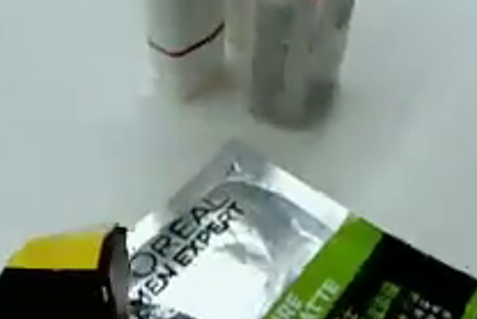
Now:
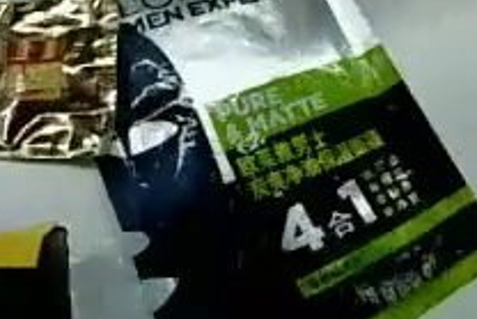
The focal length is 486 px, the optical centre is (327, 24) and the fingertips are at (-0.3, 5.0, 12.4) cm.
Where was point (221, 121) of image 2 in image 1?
out of view
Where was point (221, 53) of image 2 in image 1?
[228, 288]
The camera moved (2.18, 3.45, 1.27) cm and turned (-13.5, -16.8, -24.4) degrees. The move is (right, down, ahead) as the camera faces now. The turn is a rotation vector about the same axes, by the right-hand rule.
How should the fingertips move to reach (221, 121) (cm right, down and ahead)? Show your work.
Match in image 1: out of view, so can't triangulate
Depth: about 15.8 cm
Right of the camera: about -3.6 cm
Down from the camera: about 3.2 cm
From the fingertips = (right, down, depth) - fingertips = (-3.6, 3.2, 15.8) - (-0.3, 5.0, 12.4) = (-3.3, -1.8, 3.4) cm
Between the fingers? no
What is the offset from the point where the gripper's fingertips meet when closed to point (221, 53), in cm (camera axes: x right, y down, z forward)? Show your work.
Match in image 1: (228, 288)
Lens distortion: too large to triangulate
Depth: about 17.2 cm
Right of the camera = (x - centre x) * depth / focal length = (221 - 327) * 17.2 / 486 = -3.8 cm
Down from the camera = (y - centre y) * depth / focal length = (53 - 24) * 17.2 / 486 = 1.0 cm
From the fingertips = (right, down, depth) - fingertips = (-3.8, 1.0, 17.2) - (-0.3, 5.0, 12.4) = (-3.5, -4.0, 4.8) cm
Between the fingers? no
